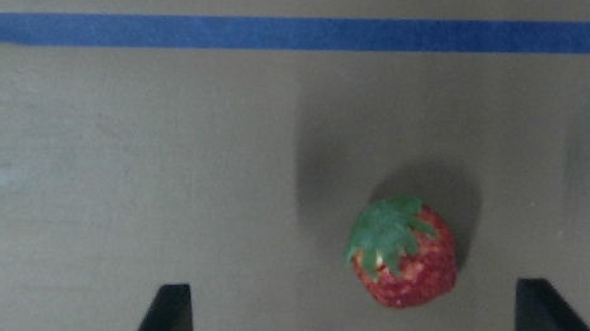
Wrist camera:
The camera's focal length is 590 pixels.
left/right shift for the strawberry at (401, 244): right by 1.4 centimetres
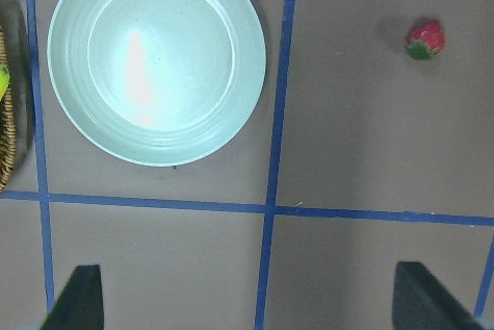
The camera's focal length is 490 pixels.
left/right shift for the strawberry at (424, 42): right by 16.5 centimetres
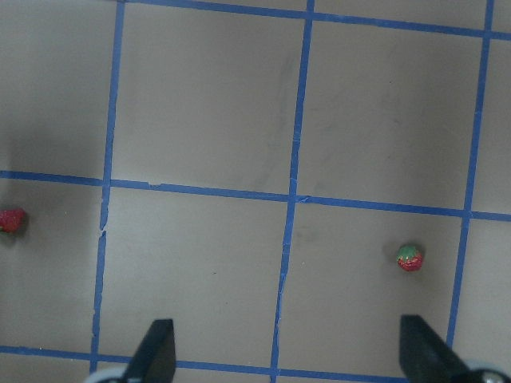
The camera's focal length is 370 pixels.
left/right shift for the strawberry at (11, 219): left by 32.1 centimetres
